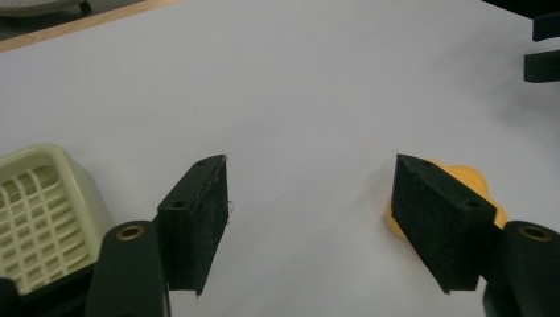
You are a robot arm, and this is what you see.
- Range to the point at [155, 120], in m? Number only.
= 0.244
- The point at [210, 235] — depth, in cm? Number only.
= 8.2
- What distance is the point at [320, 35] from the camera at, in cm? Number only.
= 32.9
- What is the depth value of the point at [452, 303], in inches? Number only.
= 6.4
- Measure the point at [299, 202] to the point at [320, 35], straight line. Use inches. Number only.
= 8.6
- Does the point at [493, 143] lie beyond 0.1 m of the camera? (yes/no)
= Yes
